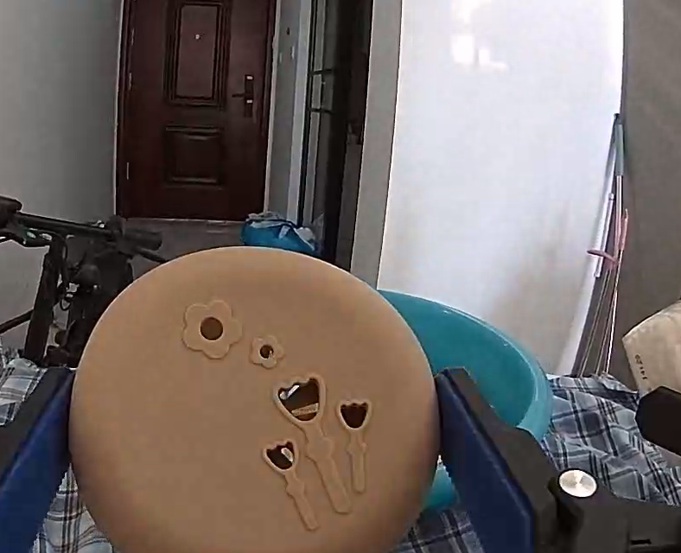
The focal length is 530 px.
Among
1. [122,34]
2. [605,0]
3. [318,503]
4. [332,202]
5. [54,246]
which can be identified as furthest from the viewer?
[122,34]

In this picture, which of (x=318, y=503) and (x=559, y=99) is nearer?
(x=318, y=503)

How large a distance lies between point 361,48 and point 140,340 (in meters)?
2.41

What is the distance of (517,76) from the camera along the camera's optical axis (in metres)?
1.63

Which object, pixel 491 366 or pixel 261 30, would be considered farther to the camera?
pixel 261 30

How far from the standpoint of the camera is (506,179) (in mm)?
1746

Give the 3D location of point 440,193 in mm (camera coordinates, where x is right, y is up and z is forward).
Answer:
(329, 266, 1702)

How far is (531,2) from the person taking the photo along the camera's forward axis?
1.55m

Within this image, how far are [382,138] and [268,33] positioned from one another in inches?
106.57

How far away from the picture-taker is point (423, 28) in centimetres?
150.8

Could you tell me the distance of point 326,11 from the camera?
274.8cm

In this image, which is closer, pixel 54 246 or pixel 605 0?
pixel 54 246

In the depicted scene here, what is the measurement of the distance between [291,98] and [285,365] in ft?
11.62

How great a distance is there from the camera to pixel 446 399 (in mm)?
111

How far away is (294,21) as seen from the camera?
130.05 inches

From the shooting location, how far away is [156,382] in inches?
3.97

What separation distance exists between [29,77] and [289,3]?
2287mm

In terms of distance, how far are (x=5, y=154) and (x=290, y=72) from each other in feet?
7.52

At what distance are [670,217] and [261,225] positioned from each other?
206.7cm

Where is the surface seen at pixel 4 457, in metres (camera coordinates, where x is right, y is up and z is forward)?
(-0.055, -0.033, 0.074)

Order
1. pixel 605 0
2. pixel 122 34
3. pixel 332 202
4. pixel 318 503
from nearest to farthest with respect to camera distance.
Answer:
pixel 318 503, pixel 605 0, pixel 332 202, pixel 122 34

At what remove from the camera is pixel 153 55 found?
3693 millimetres

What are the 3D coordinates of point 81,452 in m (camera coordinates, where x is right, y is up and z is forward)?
(-0.051, -0.037, 0.094)
